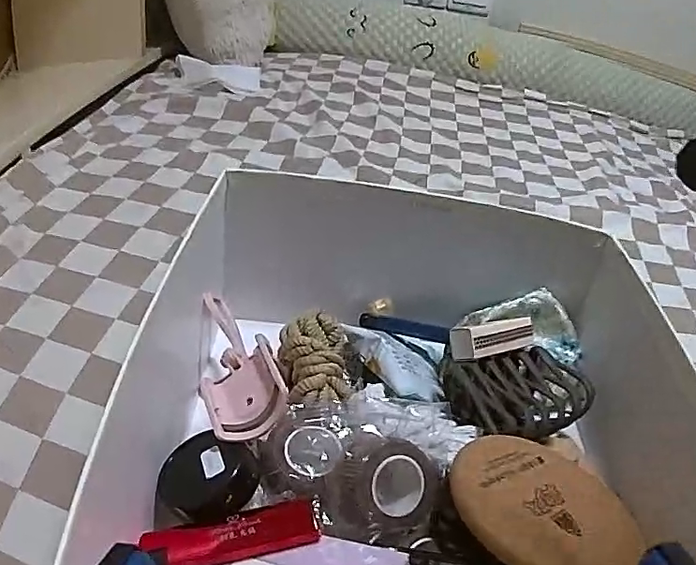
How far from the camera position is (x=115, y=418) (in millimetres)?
188

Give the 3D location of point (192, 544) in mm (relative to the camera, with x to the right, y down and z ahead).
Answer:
(-68, 108, 220)

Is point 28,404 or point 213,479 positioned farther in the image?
point 28,404

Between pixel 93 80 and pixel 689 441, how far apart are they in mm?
826

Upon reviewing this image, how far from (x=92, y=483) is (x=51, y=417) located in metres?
0.175

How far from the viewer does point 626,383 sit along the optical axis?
0.314 meters

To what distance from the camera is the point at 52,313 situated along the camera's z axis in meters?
0.381

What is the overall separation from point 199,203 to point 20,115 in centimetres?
33.4

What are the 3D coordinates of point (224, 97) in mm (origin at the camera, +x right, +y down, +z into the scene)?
(-169, -256, 749)

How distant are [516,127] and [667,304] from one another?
0.425m

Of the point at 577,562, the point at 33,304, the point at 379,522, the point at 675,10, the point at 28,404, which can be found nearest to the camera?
the point at 577,562

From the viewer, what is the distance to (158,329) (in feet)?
0.798

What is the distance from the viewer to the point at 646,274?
1.738ft

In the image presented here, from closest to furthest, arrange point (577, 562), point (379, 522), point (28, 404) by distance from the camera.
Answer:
point (577, 562) → point (379, 522) → point (28, 404)

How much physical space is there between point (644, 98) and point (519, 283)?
0.821 meters

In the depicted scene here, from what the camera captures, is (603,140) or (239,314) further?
(603,140)

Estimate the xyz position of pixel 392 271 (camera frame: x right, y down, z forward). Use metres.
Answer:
(0.030, -0.008, 0.390)

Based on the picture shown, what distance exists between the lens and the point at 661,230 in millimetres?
601

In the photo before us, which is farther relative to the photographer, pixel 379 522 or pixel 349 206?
pixel 349 206

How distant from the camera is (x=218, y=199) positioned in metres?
0.342

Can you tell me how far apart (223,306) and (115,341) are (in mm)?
86

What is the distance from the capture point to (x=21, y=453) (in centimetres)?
28.1

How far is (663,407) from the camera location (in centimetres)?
27.1
